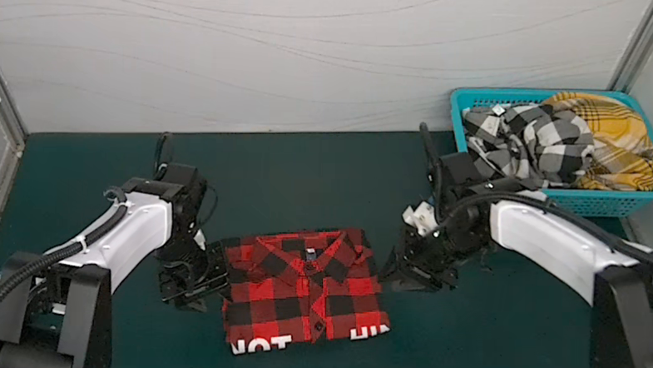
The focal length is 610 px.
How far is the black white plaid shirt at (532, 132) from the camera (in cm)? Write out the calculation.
Real size: about 11.8 cm
Edges: (513, 158), (551, 105)
Size in the image = sqrt((551 - 513)^2 + (158 - 105)^2) = 65 px
Distance = focal length * real size / size in the image = 610 * 11.8 / 65 = 110.7 cm
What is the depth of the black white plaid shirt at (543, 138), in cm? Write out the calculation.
Real size: about 20.8 cm
Edges: (497, 105), (589, 170)
Size in the image = sqrt((589 - 497)^2 + (170 - 105)^2) = 113 px
Distance = focal length * real size / size in the image = 610 * 20.8 / 113 = 112.3 cm
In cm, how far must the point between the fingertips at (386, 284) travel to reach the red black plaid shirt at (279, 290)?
16.6
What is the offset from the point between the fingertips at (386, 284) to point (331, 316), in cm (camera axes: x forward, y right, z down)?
-0.2, -8.4, 4.9
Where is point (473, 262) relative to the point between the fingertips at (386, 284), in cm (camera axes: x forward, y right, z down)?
-13.2, 9.3, -4.9
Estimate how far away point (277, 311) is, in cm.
94.5
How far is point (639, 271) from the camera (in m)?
0.54
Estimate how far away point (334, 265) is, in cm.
100.4
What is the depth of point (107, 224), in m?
0.61
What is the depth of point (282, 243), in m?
1.03
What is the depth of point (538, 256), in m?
0.64
